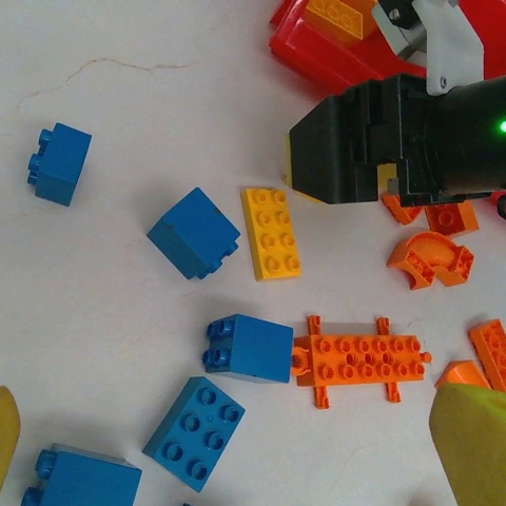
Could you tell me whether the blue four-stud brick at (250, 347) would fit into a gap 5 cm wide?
yep
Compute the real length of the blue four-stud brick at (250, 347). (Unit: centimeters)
4.7
